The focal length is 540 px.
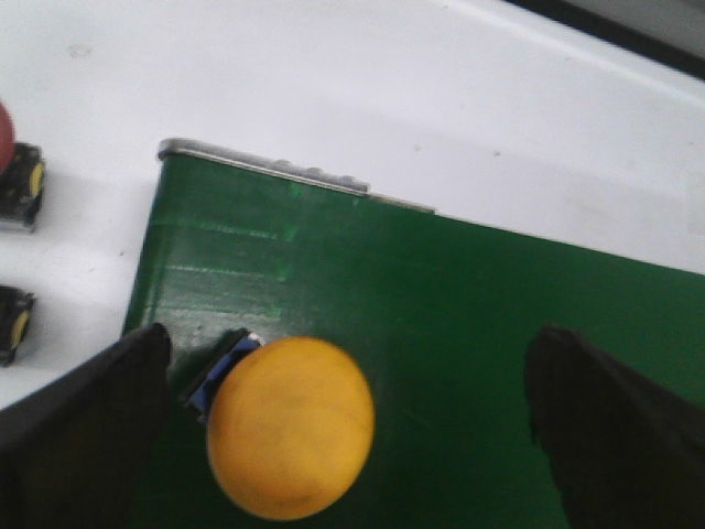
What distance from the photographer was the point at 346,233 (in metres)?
0.214

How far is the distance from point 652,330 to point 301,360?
0.626 ft

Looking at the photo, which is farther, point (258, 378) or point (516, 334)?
point (516, 334)

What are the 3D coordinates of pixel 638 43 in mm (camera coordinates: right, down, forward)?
(206, -142, 394)

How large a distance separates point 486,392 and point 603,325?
0.230 feet

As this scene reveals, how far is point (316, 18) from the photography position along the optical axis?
30.8 centimetres

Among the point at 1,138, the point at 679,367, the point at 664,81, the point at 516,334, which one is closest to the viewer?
the point at 1,138

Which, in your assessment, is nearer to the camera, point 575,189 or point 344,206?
point 344,206

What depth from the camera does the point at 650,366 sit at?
0.838ft

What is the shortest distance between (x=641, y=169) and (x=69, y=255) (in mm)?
356

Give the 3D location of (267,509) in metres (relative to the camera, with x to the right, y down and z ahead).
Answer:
(-0.022, 0.070, 0.141)

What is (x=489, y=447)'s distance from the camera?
0.719 ft

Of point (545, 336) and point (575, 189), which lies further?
point (575, 189)

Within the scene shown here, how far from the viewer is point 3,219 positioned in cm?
21.2

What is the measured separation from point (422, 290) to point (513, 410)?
0.208ft

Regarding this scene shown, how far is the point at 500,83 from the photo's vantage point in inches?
13.65

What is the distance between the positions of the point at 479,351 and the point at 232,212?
0.115 metres

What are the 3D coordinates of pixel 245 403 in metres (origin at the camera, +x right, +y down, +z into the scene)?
(-0.029, 0.043, 0.144)

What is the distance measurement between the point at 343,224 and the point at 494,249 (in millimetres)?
70

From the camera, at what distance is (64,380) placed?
0.079 m

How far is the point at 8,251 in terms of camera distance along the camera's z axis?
0.234 metres

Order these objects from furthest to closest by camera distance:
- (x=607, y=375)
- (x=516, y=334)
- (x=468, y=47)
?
(x=468, y=47) > (x=516, y=334) > (x=607, y=375)

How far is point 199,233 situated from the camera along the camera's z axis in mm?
194
